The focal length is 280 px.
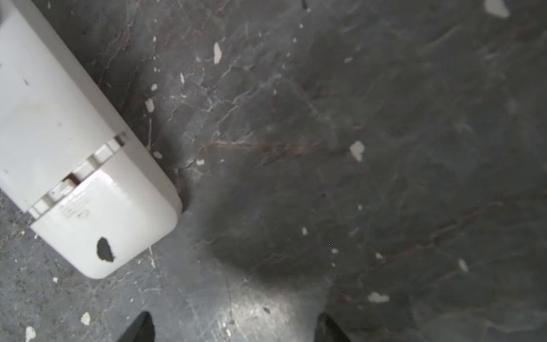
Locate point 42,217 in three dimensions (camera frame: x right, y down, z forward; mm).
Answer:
(-90, 17, 97)

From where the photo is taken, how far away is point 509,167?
0.090m

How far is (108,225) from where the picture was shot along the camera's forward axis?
100 mm

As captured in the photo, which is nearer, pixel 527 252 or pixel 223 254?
pixel 527 252

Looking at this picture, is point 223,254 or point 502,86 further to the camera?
point 223,254

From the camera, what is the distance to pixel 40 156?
89 mm

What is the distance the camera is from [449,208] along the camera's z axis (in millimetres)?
94

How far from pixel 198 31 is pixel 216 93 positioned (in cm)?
2.4

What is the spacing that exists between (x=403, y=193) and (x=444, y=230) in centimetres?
1.5

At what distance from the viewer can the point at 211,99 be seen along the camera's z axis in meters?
0.108

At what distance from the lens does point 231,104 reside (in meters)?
0.106

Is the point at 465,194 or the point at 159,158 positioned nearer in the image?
the point at 465,194

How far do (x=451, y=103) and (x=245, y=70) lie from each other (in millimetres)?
67

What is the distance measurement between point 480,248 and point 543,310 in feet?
0.070

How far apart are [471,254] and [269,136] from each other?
0.071 m

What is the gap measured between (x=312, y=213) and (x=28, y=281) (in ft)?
0.557

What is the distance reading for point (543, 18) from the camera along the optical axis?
8.4cm

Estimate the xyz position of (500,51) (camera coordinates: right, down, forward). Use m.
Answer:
(0.062, -0.031, 0.087)

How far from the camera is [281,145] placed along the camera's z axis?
0.340 feet

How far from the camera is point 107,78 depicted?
118 mm

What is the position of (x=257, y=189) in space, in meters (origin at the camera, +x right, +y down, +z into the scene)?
(-0.007, 0.007, 0.108)
